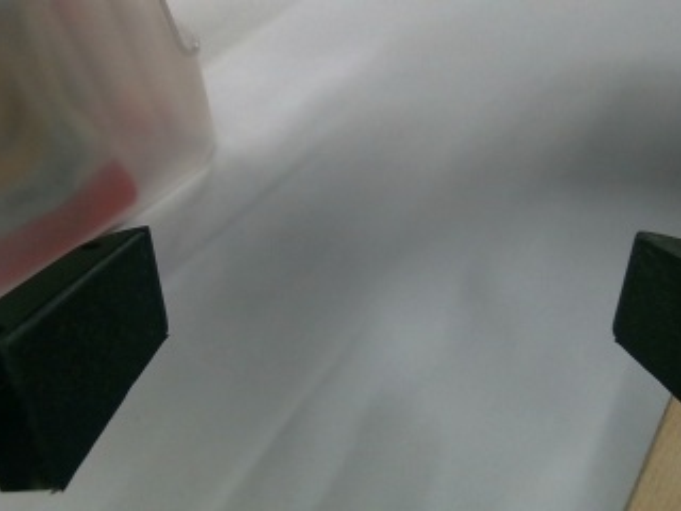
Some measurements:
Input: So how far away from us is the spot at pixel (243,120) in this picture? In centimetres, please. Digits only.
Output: 23.0
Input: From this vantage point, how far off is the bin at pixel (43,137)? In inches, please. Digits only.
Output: 5.7
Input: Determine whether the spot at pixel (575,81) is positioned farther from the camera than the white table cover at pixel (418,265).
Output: yes
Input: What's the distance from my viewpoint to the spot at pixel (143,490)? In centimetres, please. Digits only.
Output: 13.2
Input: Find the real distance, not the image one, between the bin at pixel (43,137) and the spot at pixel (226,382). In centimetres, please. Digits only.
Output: 9.5
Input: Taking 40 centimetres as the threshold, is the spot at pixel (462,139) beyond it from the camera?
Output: no
